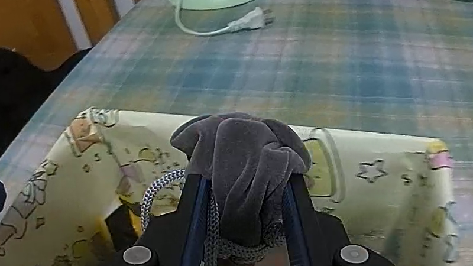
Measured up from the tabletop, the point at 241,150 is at 132 mm.
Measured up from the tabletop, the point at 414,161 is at 89 mm.
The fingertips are 110 mm off the tabletop.
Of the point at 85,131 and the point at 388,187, the point at 388,187 is lower.
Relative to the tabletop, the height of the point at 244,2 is 0 mm.
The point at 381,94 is 0 mm above the tabletop.
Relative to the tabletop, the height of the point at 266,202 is 121 mm.
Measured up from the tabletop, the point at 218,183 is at 126 mm.
